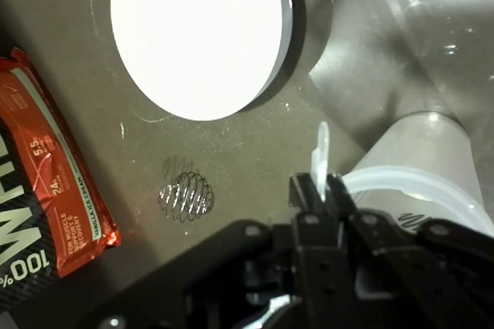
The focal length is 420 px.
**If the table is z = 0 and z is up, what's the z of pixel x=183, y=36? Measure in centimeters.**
7.0

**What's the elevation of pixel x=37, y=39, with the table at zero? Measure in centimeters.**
0.0

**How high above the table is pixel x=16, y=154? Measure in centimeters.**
9.1

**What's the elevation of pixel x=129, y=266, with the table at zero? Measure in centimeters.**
0.0

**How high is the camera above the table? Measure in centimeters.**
37.4

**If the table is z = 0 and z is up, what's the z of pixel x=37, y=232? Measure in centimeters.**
10.4

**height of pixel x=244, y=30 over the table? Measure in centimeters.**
6.8

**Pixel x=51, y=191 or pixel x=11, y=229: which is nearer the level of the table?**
pixel x=51, y=191

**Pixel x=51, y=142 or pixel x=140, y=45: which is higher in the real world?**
pixel x=140, y=45

